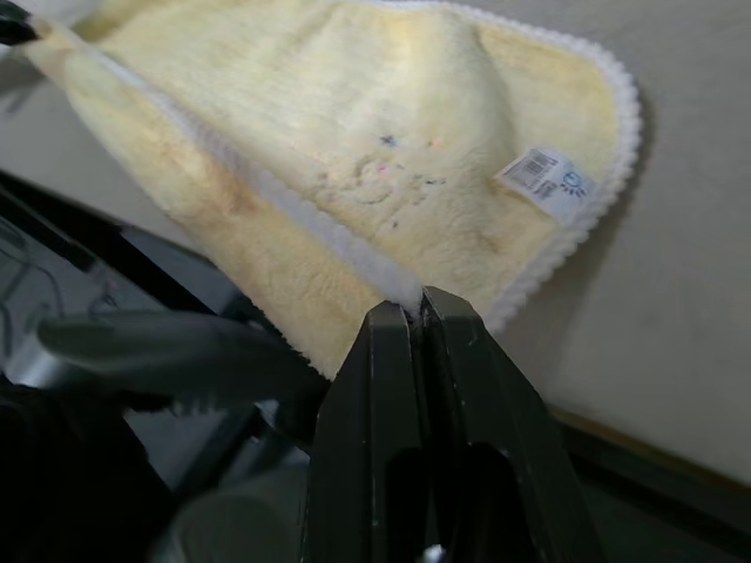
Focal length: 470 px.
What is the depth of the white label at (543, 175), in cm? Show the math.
Real span ~ 2.6 cm
Opposite edges: (519, 158), (585, 205)
Span in pixels = sqrt((585 - 519)**2 + (205 - 158)**2) = 81 px
Distance from the camera = focal length * real span / span in pixels = 470 * 2.6 / 81 = 15.1 cm
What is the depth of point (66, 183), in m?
0.276
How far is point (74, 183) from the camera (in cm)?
27.3
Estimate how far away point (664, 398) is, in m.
0.126
